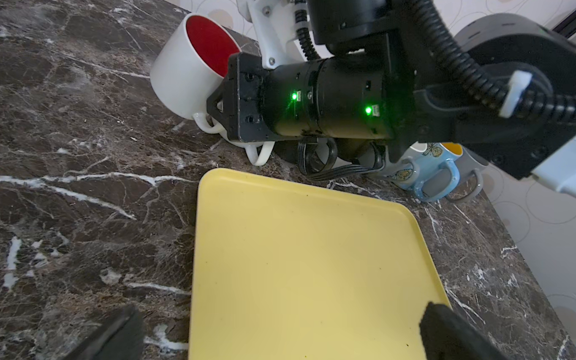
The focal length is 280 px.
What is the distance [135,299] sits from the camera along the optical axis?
25.6cm

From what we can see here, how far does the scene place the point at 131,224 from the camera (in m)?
0.286

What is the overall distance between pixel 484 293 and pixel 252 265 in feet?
1.465

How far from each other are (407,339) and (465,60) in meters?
0.356

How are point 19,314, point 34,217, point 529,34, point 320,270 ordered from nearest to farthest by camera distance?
1. point 529,34
2. point 19,314
3. point 34,217
4. point 320,270

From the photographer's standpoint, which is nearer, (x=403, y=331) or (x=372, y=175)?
(x=403, y=331)

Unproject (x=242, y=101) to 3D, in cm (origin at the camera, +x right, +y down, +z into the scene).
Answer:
(-3.7, -5.9, 22.2)

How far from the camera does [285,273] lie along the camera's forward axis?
0.342 meters

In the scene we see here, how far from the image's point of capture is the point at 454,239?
56.2 cm

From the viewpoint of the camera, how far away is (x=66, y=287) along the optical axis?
237mm

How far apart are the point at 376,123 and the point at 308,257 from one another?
232mm

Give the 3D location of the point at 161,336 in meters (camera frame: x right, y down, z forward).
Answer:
(-0.110, 0.126, 0.253)

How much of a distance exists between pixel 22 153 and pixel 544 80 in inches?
15.76

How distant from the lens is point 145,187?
0.312 meters

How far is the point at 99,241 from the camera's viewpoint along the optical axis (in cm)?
26.4

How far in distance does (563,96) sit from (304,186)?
0.310m

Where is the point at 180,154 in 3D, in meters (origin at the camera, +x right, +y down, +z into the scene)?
(-0.136, -0.031, 0.355)

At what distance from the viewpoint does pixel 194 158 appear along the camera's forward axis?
362 mm

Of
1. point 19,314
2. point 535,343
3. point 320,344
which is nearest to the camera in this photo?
point 19,314

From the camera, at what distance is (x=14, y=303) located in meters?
0.217

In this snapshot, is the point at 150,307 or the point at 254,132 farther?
the point at 150,307

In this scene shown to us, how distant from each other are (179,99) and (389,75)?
22.8 centimetres
